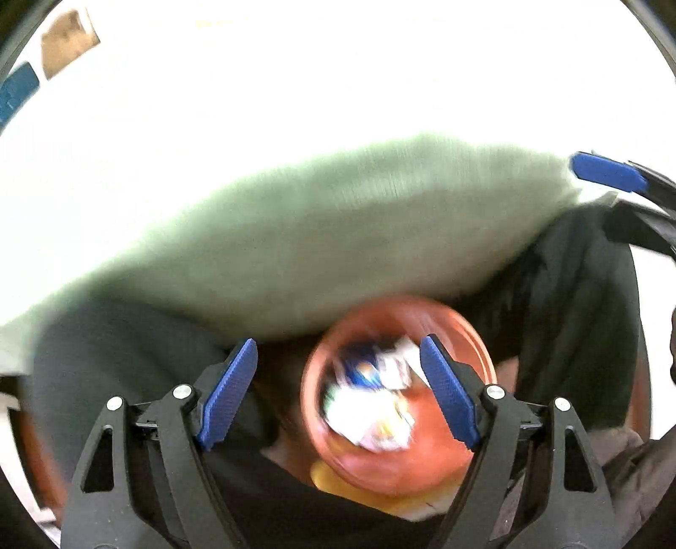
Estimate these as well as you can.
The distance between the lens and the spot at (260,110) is 83 millimeters.
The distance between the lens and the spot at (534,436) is 53 millimeters.
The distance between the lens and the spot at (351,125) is 86 millimeters.
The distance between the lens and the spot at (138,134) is 77 millimeters.
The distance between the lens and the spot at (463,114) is 96 millimeters.
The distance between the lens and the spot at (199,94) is 90 millimeters.
